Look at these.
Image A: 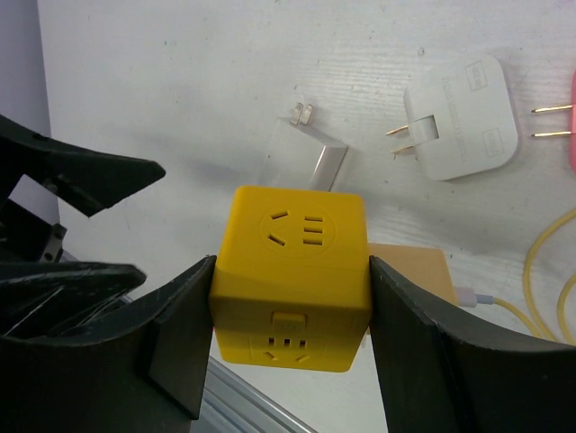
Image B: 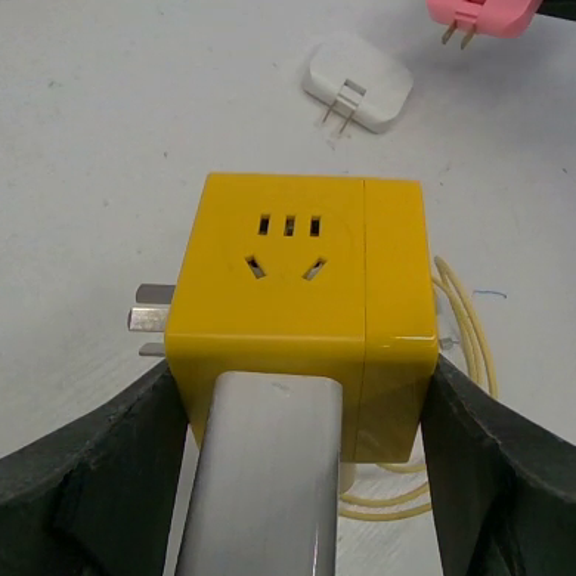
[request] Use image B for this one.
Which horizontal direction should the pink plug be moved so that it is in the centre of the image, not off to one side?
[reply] left
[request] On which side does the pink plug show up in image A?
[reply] right
